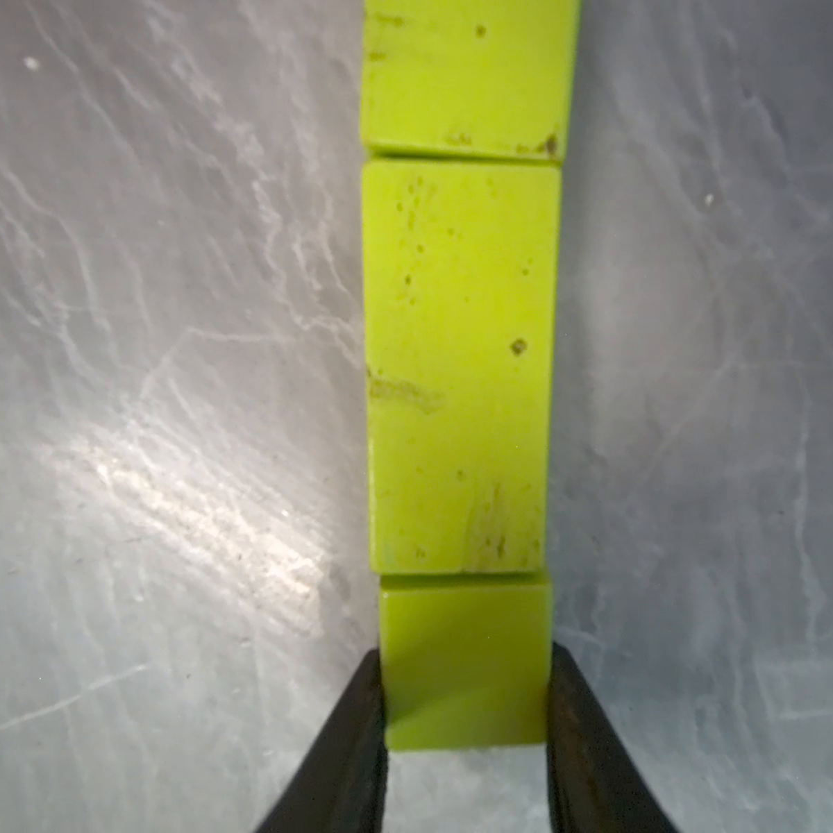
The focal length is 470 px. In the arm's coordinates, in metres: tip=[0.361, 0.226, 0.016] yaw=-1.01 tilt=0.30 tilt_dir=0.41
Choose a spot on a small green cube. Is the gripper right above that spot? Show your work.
Small green cube: at (464, 626)
Where the gripper would land: (471, 673)
Gap right in the image ≈ -0.002 m
Gap up in the image ≈ 0.018 m
Image right, in the arm's axes = (cos(yaw), sin(yaw)) = (cos(-1.01), sin(-1.01)) = (0.532, -0.847)
Image up, in the arm's axes = (-sin(yaw), cos(yaw)) = (0.847, 0.532)
Move = gap right * image right + gap up * image up = -0.002 * (0.532, -0.847) + 0.018 * (0.847, 0.532) = (0.014, 0.011) m
Goal = tip + move = (0.361, 0.226) + (0.014, 0.011) = (0.375, 0.237) m
Length of the move = sqrt(0.014^2 + 0.011^2) = 0.018 m
Lined up (within 0.02 m)? 0.018 < 0.02, so yes
